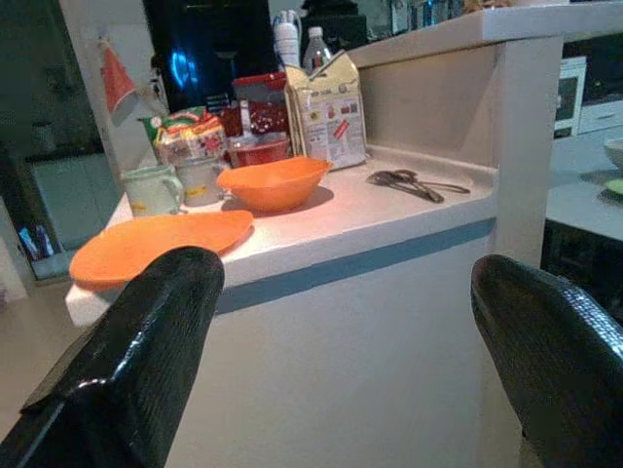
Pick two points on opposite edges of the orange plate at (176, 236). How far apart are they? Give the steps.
Physical size ≈ 22.9 cm
Edge pixels: (69, 268), (251, 214)
Size in pixels = √((251 − 69)² + (268 − 214)²) = 190 px
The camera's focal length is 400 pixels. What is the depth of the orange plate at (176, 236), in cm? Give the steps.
Distance from the camera = focal length × physical size / size in pixels = 400 × 22.9 / 190 = 48.2 cm
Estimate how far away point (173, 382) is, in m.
0.074
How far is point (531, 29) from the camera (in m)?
0.509
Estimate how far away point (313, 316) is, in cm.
54.2
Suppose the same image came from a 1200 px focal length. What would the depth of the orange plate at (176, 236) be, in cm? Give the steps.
Distance from the camera = focal length × physical size / size in pixels = 1200 × 22.9 / 190 = 144.6 cm
